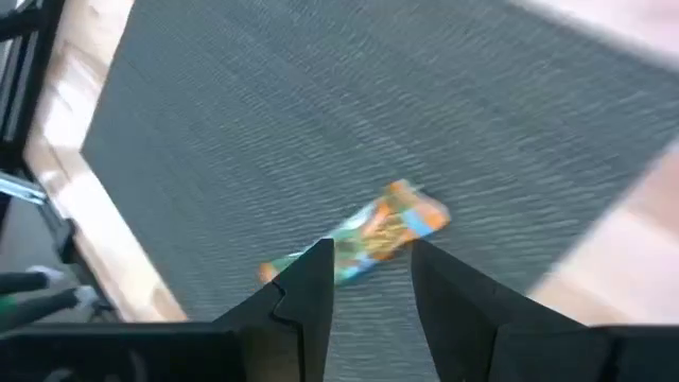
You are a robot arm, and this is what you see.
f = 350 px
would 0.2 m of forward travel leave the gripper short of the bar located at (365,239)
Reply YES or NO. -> NO
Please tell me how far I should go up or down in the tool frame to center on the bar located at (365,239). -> down: 0.049 m
